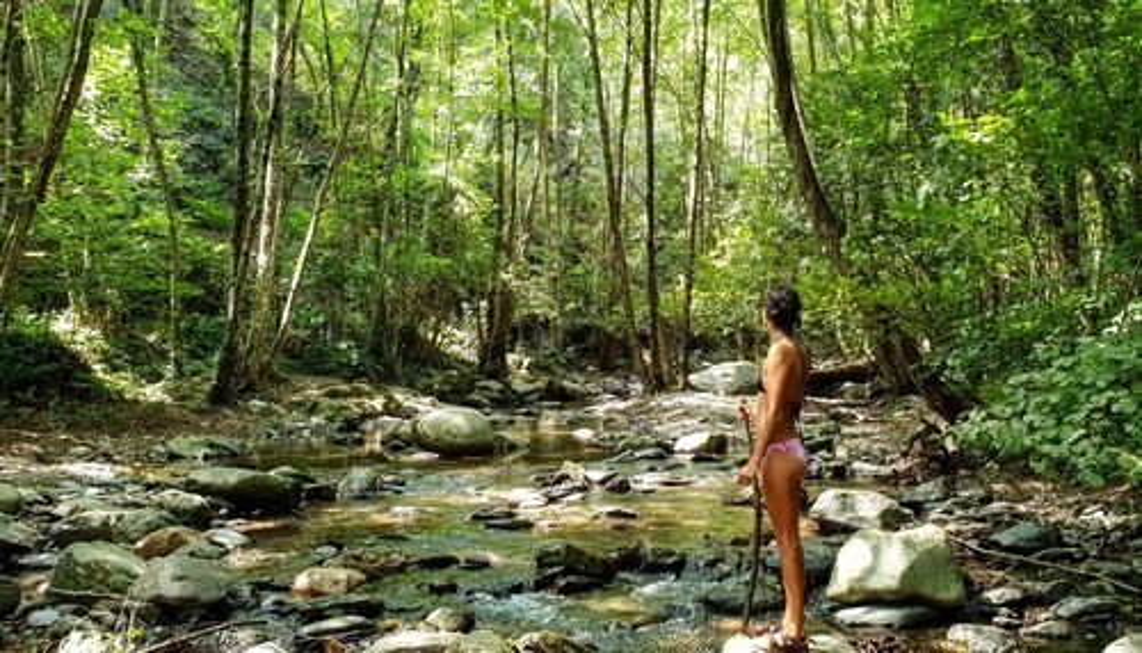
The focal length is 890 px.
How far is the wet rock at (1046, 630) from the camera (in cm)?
491.0
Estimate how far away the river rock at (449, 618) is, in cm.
519.5
